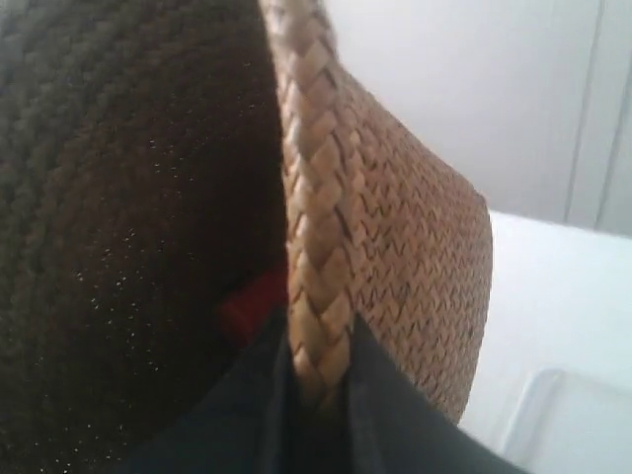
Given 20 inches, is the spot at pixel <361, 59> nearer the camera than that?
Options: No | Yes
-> No
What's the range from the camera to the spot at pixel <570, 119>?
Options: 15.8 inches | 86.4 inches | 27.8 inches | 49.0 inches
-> 27.8 inches
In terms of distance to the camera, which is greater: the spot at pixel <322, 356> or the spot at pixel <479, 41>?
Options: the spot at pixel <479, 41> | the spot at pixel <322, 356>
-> the spot at pixel <479, 41>
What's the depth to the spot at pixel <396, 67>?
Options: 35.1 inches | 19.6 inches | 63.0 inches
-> 35.1 inches
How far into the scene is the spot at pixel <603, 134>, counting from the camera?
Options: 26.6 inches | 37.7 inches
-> 26.6 inches
